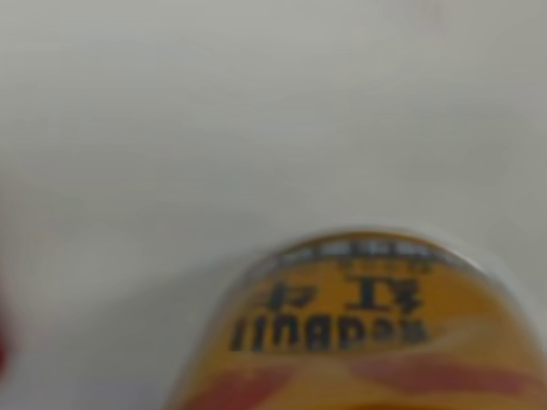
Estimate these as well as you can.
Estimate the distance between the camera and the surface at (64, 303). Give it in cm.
Around 18.2 centimetres

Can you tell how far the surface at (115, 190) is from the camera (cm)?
Around 17.4 centimetres

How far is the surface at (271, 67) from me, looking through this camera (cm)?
Around 16.3 centimetres

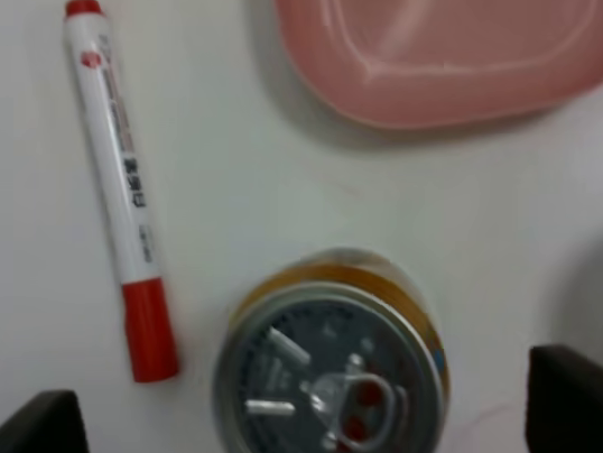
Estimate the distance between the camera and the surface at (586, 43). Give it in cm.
Around 25.2 centimetres

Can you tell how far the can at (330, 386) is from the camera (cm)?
Around 18.7 centimetres

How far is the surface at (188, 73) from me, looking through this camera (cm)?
Around 28.4 centimetres

